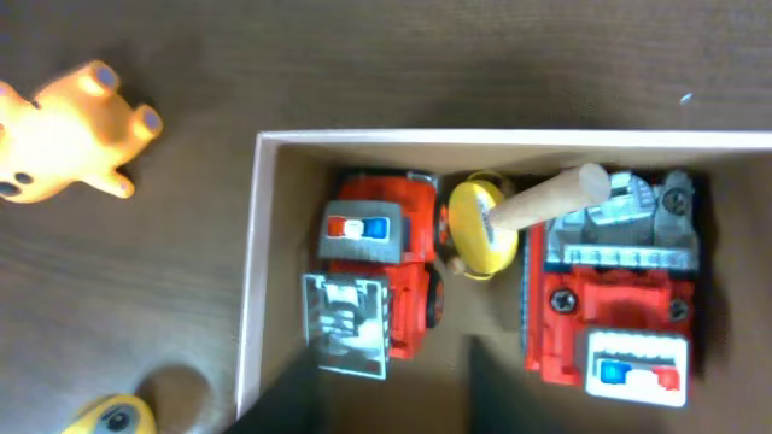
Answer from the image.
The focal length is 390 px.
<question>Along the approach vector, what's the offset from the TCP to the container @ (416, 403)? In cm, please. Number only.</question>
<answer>10.1</answer>
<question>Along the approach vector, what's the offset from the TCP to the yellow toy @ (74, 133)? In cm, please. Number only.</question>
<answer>19.7</answer>
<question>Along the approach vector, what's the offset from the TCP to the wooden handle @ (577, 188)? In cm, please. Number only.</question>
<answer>6.1</answer>
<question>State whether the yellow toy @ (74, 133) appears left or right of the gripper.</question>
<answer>left</answer>
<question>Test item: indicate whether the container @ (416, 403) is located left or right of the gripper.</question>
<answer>right</answer>
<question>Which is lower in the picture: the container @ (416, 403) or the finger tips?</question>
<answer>the container @ (416, 403)</answer>
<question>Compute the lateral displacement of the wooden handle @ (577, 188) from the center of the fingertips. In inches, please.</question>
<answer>2.8 to the right</answer>
